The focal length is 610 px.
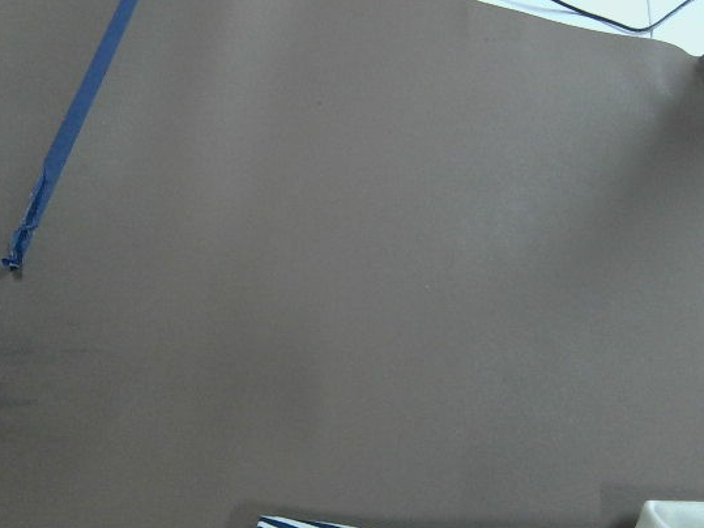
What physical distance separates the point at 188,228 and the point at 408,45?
0.18 m

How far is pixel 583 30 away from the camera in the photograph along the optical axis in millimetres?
408

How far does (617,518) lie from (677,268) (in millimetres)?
142

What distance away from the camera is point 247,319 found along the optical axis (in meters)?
0.28

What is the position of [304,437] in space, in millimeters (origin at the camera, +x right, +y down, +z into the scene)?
(-20, 75, 262)

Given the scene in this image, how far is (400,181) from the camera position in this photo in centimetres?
33.1

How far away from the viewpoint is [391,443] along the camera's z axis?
0.27 metres

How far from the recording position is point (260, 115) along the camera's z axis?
0.33 metres

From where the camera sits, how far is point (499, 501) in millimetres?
265

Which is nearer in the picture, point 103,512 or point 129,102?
point 103,512

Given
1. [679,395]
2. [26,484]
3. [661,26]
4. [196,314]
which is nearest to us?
[26,484]

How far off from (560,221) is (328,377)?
0.16 m

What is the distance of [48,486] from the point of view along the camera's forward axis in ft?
0.78

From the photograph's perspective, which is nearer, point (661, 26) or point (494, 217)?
point (494, 217)

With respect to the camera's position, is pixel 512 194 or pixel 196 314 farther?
pixel 512 194

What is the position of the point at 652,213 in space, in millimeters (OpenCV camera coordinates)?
(171, -29, 351)

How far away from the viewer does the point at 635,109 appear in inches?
15.18

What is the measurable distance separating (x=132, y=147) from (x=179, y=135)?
0.080 feet

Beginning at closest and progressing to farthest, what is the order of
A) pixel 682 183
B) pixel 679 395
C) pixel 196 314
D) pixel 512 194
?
1. pixel 196 314
2. pixel 679 395
3. pixel 512 194
4. pixel 682 183

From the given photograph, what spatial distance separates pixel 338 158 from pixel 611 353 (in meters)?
0.17

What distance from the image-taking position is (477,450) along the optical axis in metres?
0.27

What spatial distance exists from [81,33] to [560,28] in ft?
0.97

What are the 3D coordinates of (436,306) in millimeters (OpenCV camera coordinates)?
(42, 21, 301)
